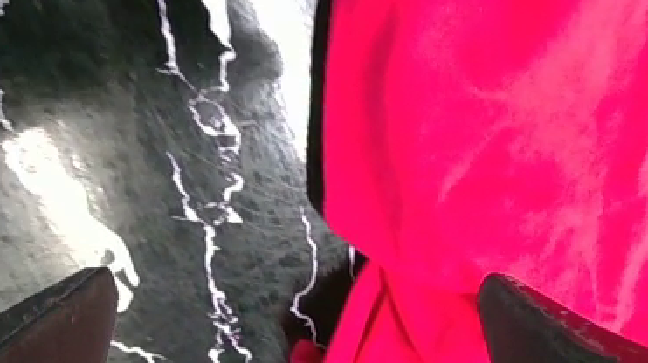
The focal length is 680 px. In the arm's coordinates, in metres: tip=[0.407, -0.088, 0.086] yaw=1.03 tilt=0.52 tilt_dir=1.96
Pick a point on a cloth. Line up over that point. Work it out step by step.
Cloth: at (594, 70)
Where the gripper would land: (224, 158)
Offset right in the picture ≈ 0.110 m
Offset up in the picture ≈ 0.027 m
Picture right, in the arm's axes = (cos(yaw), sin(yaw)) = (cos(1.03), sin(1.03)) = (0.515, 0.857)
Picture up, in the arm's axes = (-sin(yaw), cos(yaw)) = (-0.857, 0.515)
Move = offset right × picture right + offset up × picture up = 0.110 × (0.515, 0.857) + 0.027 × (-0.857, 0.515) = (0.034, 0.108) m
Target = tip + move = (0.407, -0.088) + (0.034, 0.108) = (0.441, 0.020) m
Length of the move = √(0.034² + 0.108²) = 0.113 m
Lined up before the move (within 0.02 m)? 0.113 ≥ 0.02, so no
